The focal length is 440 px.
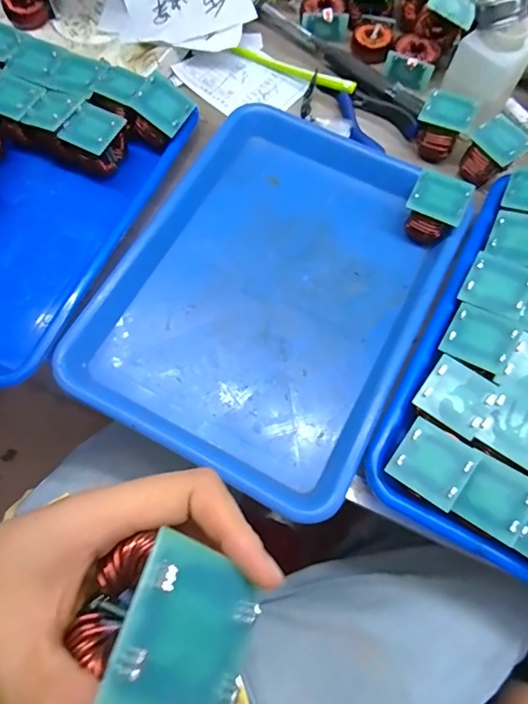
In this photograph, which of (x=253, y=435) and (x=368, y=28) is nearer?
(x=253, y=435)

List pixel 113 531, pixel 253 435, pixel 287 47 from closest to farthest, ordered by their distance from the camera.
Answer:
pixel 113 531, pixel 253 435, pixel 287 47

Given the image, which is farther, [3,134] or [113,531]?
[3,134]

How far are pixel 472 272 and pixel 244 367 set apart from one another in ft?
0.655

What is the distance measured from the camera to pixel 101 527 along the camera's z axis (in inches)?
5.40

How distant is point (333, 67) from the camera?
0.507m

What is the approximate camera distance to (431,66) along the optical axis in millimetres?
472

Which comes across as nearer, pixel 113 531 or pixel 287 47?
pixel 113 531

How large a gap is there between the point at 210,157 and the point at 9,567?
0.379 meters

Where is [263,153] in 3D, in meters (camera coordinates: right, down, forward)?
(-0.001, -0.198, 0.440)

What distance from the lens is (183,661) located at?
0.387 feet

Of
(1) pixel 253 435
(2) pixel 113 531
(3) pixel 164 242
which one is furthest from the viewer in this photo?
(3) pixel 164 242

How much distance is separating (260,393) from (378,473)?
111 millimetres

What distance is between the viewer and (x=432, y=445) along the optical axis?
0.294 m

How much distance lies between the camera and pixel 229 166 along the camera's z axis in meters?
0.430

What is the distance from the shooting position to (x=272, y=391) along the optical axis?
36.3cm

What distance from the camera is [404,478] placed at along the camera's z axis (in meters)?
0.295

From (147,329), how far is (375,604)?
32.3cm

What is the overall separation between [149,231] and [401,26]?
401mm

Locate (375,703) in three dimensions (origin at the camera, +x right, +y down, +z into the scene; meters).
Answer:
(0.091, 0.287, 0.353)

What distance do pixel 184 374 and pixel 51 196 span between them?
23.5 cm

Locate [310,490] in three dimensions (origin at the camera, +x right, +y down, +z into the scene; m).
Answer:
(0.035, 0.105, 0.329)

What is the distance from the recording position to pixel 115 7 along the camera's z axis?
490 mm
